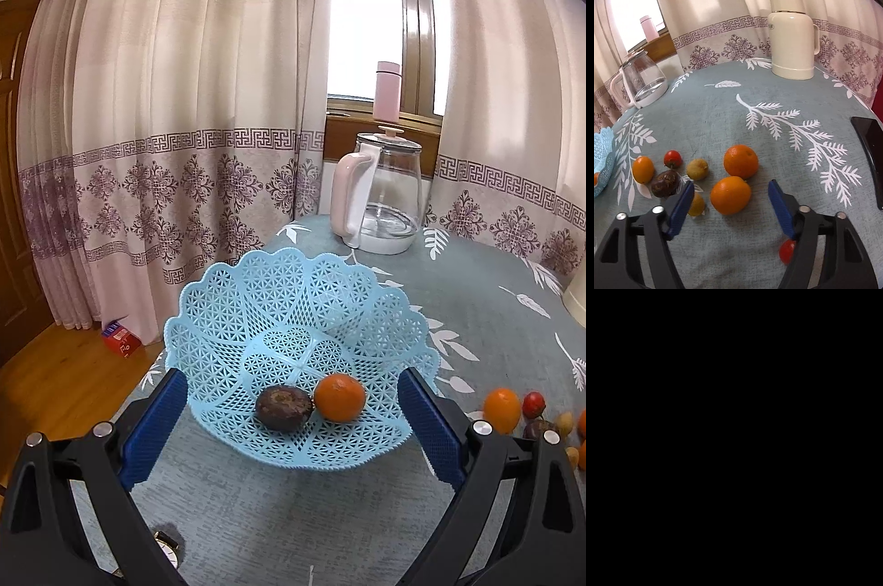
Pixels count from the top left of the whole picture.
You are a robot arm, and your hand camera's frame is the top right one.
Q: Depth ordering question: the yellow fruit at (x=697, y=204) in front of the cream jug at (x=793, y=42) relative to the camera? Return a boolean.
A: true
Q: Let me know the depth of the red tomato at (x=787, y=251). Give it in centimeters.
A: approximately 8.4cm
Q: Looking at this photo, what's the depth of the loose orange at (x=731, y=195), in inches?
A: approximately 4.6in
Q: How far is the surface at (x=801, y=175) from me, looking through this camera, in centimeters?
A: approximately 14.6cm
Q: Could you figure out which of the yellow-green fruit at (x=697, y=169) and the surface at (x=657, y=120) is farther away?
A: the surface at (x=657, y=120)
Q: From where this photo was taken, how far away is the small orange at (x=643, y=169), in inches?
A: approximately 6.4in
